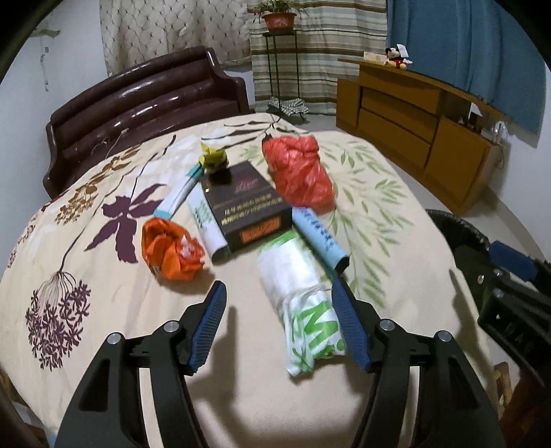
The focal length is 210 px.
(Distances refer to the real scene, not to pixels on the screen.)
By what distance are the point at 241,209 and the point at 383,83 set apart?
145.2cm

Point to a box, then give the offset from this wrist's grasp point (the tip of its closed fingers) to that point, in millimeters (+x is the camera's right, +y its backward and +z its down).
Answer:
(246,203), offset (-25, -33, -56)

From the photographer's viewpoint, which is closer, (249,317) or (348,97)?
(249,317)

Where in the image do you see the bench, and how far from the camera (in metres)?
(103, 293), 0.134 metres

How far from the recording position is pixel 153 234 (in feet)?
0.45

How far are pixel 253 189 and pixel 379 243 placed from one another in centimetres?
11.3

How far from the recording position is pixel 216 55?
159.3 cm

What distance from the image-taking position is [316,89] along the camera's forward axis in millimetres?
1780

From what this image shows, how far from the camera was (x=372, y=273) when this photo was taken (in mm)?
137

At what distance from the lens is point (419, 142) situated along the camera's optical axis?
1002mm

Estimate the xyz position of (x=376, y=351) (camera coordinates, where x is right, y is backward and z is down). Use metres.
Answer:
(0.035, -0.062, 0.044)

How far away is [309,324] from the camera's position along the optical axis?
3.92 inches

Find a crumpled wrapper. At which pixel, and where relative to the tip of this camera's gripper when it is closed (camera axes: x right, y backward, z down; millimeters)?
[172, 250], offset (-72, 0, -22)

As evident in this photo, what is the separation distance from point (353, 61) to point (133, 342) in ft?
5.77

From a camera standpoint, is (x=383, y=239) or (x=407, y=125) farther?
(x=407, y=125)

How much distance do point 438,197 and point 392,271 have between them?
4.259 feet

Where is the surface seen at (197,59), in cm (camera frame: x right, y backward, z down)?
(-82.8, -149.9, -175.5)

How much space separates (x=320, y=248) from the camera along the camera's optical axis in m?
0.14

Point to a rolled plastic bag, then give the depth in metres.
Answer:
(303, 303), 0.107 metres

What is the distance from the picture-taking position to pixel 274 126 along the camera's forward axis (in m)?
0.38

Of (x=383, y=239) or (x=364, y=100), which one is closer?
(x=383, y=239)
